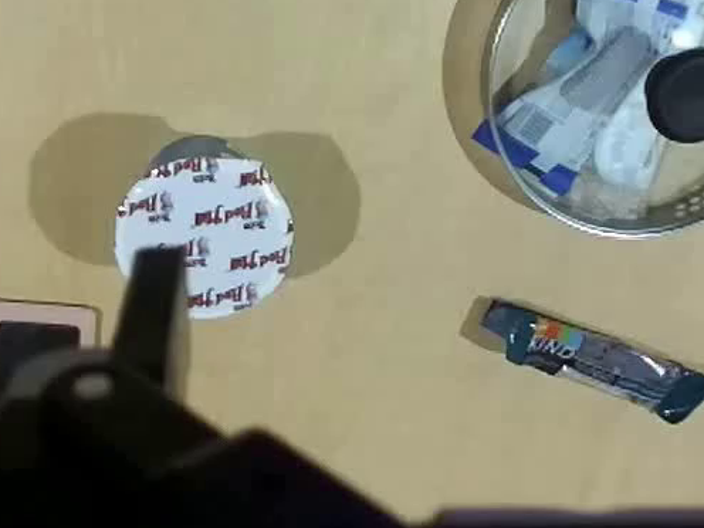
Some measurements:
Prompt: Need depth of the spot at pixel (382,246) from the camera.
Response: I'd say 66.5cm.

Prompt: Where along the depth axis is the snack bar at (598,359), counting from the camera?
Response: Looks like 71.4cm.

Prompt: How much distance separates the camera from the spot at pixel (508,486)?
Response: I'd estimate 74.9cm.

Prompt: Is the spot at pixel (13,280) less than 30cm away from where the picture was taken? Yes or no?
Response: No.

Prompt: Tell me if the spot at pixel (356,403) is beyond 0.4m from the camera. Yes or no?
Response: Yes.

